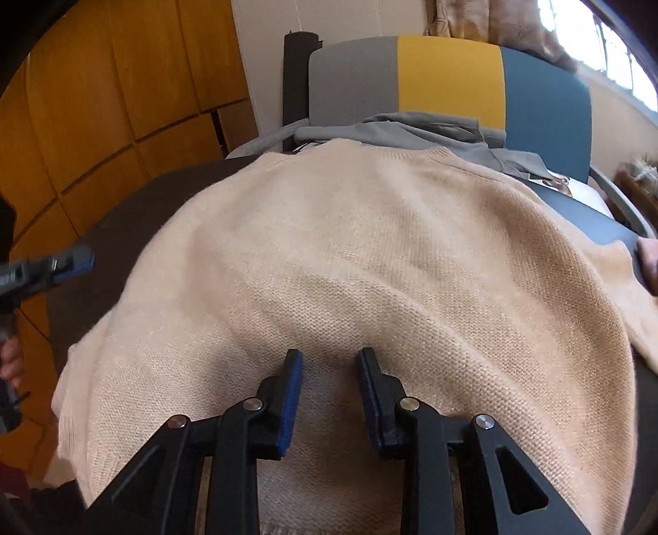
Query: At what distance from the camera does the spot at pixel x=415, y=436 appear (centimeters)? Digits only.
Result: 6.1
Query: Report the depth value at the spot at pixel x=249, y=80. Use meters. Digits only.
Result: 1.050
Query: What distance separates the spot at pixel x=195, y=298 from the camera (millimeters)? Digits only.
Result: 161
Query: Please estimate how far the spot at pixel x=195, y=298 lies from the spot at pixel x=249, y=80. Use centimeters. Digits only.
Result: 154.5
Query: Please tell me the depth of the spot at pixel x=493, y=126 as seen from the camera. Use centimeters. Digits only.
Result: 57.1
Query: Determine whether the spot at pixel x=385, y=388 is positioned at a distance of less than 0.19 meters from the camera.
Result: yes
